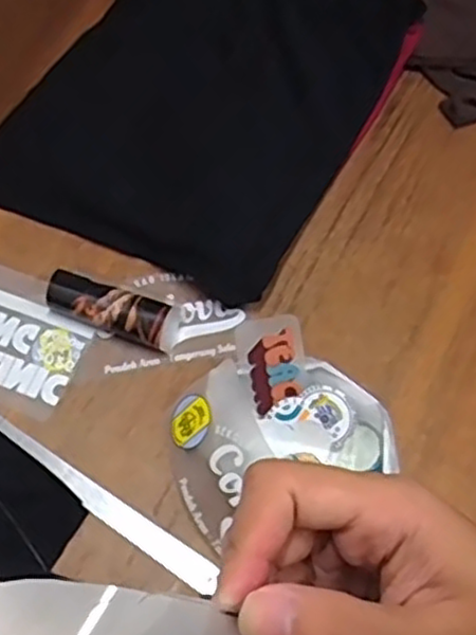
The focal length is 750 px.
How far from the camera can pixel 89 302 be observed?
784mm

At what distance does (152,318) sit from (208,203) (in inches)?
6.50

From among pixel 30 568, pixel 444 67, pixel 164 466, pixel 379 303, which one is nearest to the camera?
pixel 30 568

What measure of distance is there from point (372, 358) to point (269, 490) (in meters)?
0.615

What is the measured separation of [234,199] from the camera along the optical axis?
0.869 m

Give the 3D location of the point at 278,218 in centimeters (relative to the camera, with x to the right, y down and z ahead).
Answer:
(4.6, -11.1, 87.7)

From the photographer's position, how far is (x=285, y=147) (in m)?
0.912

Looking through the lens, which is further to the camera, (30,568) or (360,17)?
(360,17)

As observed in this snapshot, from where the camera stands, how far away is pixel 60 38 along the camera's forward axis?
3.433ft

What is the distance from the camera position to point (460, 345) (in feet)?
2.703

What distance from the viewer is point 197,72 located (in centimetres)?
92.0

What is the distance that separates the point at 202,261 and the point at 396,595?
0.630m

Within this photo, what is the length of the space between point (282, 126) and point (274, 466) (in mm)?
749

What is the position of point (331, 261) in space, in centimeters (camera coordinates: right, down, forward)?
(10.5, -6.1, 86.3)

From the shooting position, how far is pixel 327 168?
0.915 metres

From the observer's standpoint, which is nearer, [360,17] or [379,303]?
[379,303]

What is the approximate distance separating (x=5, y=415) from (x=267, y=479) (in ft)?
1.970

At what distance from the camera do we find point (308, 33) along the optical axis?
961 millimetres

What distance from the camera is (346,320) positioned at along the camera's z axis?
2.722ft

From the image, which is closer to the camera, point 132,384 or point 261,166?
point 132,384

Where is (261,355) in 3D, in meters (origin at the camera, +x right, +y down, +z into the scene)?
(0.023, 0.037, 0.740)

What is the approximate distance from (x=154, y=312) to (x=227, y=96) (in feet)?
0.954

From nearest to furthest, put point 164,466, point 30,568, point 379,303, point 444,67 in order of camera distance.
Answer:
point 30,568 → point 164,466 → point 379,303 → point 444,67
